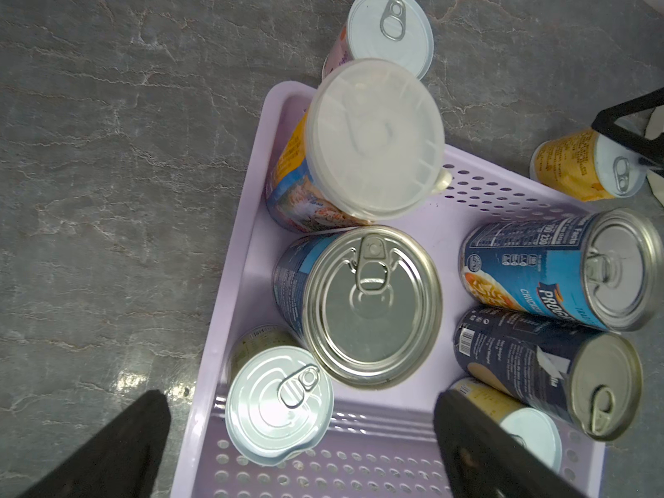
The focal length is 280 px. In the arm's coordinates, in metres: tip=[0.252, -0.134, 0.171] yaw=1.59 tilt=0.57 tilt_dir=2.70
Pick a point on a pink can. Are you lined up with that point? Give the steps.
Pink can: pixel (386, 30)
Going straight down, the gripper lands at: (247, 313)
Gap right in the picture ≈ 0.100 m
Gap up in the picture ≈ 0.212 m
Picture right, in the arm's axes = (cos(yaw), sin(yaw)) = (cos(1.59), sin(1.59)) = (-0.019, 1.000)
Picture up, in the arm's axes = (-sin(yaw), cos(yaw)) = (-1.000, -0.019)
Move = gap right × picture right + gap up × picture up = 0.100 × (-0.019, 1.000) + 0.212 × (-1.000, -0.019) = (-0.214, 0.096) m
Goal = tip + move = (0.252, -0.134) + (-0.214, 0.096) = (0.038, -0.038) m
Distance to move = √((-0.214)² + 0.096²) = 0.235 m
Lined up (within 0.02 m)? 0.235 ≥ 0.02, so no
